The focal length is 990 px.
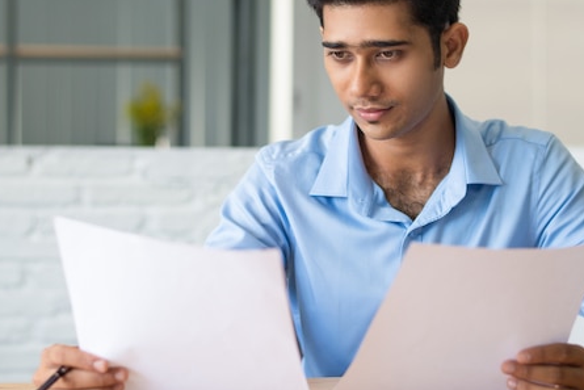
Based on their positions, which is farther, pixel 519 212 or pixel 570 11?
pixel 570 11

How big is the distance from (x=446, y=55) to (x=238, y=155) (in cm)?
96

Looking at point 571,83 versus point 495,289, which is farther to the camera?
point 571,83

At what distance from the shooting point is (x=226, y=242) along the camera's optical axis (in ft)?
4.54

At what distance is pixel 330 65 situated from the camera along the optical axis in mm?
1341

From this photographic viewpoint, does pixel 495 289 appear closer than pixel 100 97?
Yes

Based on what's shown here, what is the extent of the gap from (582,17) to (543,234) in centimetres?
462

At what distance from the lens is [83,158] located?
2.33 metres

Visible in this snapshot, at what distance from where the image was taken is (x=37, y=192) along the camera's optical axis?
7.62 feet

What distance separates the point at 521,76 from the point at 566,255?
4899mm

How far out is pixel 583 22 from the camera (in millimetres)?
5715

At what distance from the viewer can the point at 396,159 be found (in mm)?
1475

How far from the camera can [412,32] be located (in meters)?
1.35

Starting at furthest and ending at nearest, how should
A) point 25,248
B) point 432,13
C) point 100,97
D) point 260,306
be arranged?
point 100,97, point 25,248, point 432,13, point 260,306

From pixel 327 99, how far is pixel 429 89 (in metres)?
4.39

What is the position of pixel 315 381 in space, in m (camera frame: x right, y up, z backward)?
(0.03, -0.22, -1.15)

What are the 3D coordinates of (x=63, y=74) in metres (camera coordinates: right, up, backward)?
(-1.22, 0.65, -5.30)

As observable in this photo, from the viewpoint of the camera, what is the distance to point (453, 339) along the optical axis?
90cm

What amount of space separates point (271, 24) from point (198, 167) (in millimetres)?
3568

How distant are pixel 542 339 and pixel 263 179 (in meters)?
0.61

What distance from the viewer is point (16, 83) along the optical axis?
5240 mm

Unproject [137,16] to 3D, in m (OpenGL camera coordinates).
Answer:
(-0.86, 0.99, -5.45)

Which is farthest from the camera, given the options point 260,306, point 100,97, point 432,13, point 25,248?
point 100,97
